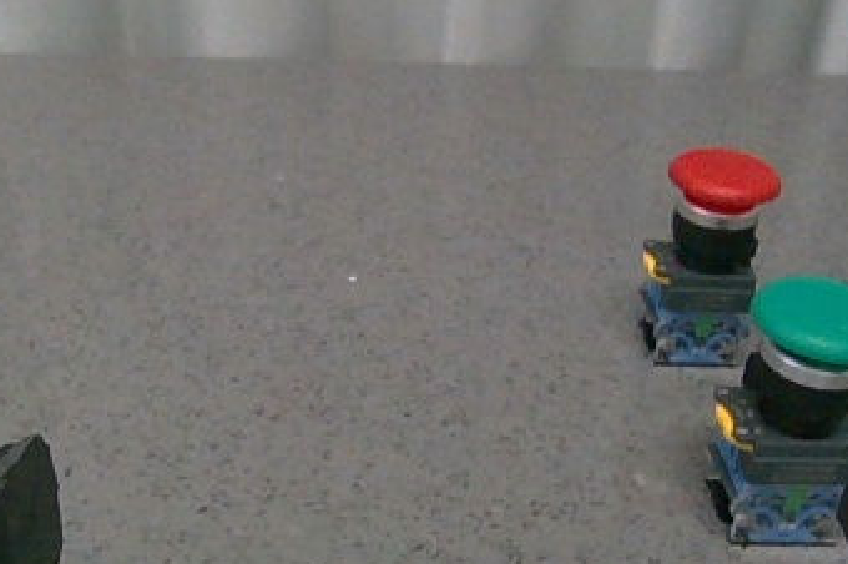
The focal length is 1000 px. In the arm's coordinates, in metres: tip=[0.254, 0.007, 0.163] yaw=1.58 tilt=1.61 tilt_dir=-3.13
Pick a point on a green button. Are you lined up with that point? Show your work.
Green button: at (809, 410)
Spot straight below the gripper: below the image
Gap right in the image ≈ 0.121 m
Gap up in the image ≈ 0.140 m
Image right, in the arm's axes = (cos(yaw), sin(yaw)) = (cos(1.58), sin(1.58)) = (-0.009, 1.000)
Image up, in the arm's axes = (-sin(yaw), cos(yaw)) = (-1.000, -0.009)
Move = gap right × image right + gap up × image up = 0.121 × (-0.009, 1.000) + 0.140 × (-1.000, -0.009) = (-0.141, 0.120) m
New position = tip + move = (0.254, 0.007) + (-0.141, 0.120) = (0.113, 0.127) m
Length of the move = √((-0.141)² + 0.120²) = 0.185 m
Lined up (within 0.02 m)? 0.185 ≥ 0.02, so no
